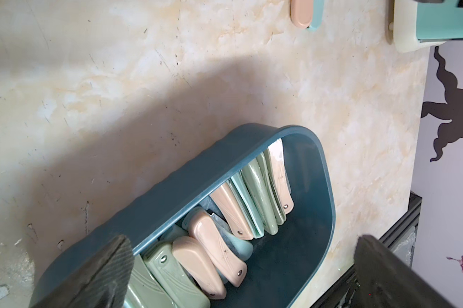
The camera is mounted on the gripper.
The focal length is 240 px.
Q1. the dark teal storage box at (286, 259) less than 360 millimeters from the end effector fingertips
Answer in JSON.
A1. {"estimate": true}

